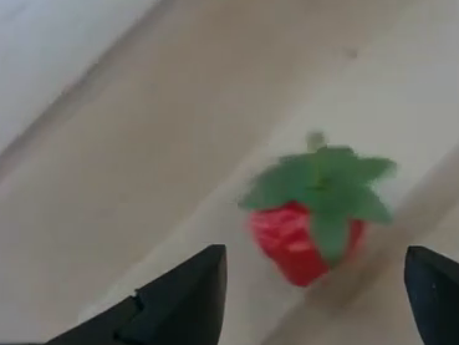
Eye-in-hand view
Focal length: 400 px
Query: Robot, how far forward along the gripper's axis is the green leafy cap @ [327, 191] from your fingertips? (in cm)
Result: 0.7 centimetres
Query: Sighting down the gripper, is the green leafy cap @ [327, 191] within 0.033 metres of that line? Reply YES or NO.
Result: YES
